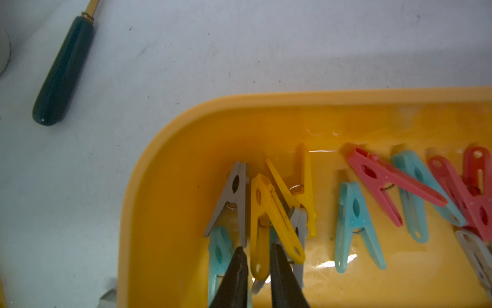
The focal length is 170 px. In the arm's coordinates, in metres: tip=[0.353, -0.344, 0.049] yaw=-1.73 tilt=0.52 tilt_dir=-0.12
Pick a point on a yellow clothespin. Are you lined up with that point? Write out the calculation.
Yellow clothespin: pixel (262, 213)
Spot straight below the gripper: (252, 252)
Gap right in the picture ≈ 0.006 m
Gap up in the picture ≈ 0.017 m
Picture right, in the arm's axes = (cos(yaw), sin(yaw)) = (cos(-1.73), sin(-1.73)) = (-0.159, -0.987)
Picture up, in the arm's axes = (-sin(yaw), cos(yaw)) = (0.987, -0.159)
Move = gap right * picture right + gap up * picture up = 0.006 * (-0.159, -0.987) + 0.017 * (0.987, -0.159) = (0.016, -0.009) m
New position = tip + move = (0.353, -0.344) + (0.016, -0.009) = (0.369, -0.353) m
Length of the move = sqrt(0.016^2 + (-0.009)^2) = 0.018 m
Lined up (within 0.02 m)? 0.018 < 0.02, so yes
